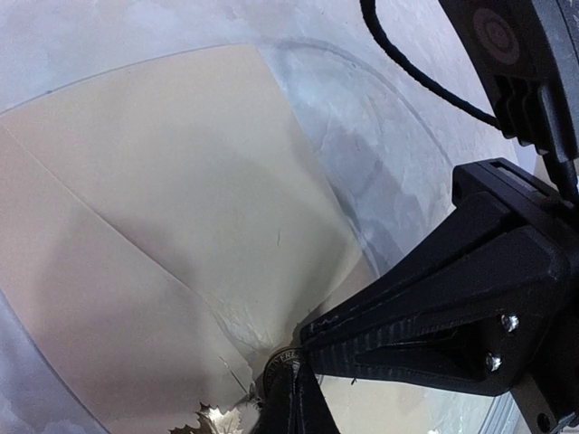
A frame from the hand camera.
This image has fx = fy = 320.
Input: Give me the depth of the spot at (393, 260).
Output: 14.9 cm
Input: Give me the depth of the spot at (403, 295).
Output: 8.4 cm
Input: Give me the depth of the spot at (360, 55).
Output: 16.4 cm
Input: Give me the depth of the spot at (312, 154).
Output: 12.5 cm
